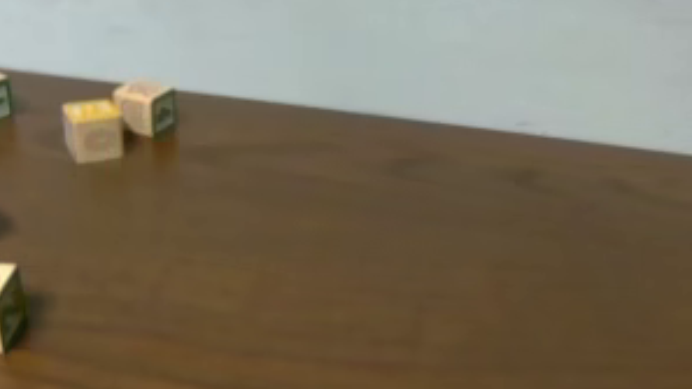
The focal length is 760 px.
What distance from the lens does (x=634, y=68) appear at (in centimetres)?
57.9

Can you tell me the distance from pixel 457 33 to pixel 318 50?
0.109m

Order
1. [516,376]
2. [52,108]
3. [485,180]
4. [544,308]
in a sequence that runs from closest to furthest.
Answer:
[516,376], [544,308], [485,180], [52,108]

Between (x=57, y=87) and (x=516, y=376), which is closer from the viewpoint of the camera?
(x=516, y=376)

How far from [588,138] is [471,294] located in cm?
25.6

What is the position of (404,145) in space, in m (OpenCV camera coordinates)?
(0.046, -0.037, 0.579)

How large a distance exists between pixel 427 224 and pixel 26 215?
235 mm

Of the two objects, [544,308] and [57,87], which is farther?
[57,87]

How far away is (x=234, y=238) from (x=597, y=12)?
1.064ft

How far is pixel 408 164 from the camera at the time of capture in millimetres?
552

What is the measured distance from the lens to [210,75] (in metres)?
0.615

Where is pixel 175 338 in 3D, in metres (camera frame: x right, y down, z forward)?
(-0.079, 0.069, 0.369)

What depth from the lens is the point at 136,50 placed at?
0.612m

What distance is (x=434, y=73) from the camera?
0.597 m

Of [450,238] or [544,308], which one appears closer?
[544,308]

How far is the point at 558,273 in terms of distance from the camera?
17.41 inches

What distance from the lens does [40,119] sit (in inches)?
22.19

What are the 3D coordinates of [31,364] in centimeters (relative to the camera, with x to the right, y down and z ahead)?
(-13.8, 7.6, 35.0)

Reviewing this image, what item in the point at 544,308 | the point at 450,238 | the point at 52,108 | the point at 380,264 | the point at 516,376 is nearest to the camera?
the point at 516,376

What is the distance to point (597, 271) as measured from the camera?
445 millimetres

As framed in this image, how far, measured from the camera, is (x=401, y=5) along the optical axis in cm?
57.4

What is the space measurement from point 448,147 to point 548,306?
0.198 m

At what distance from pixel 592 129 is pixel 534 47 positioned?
87 millimetres
